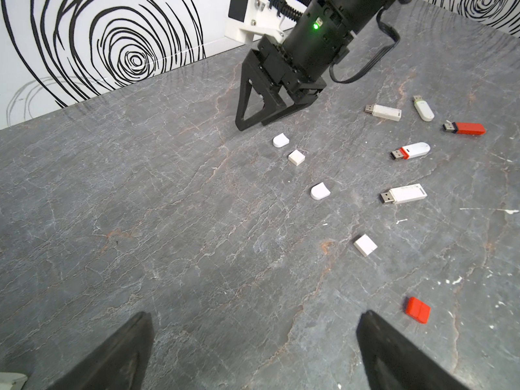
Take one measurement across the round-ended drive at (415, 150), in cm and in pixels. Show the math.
Physical size ~ 5.7 cm
Edges: (392, 156), (430, 147)
Size in pixels = sqrt((430 - 392)**2 + (156 - 147)**2) = 39 px
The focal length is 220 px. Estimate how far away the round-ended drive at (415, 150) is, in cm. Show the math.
Distance = focal length * physical size / size in pixels = 220 * 5.7 / 39 = 32.2 cm
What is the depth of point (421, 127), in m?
0.34
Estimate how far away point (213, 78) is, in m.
0.42
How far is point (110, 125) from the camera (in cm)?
36.7
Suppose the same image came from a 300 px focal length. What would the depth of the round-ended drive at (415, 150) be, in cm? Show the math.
Distance = focal length * physical size / size in pixels = 300 * 5.7 / 39 = 43.8 cm
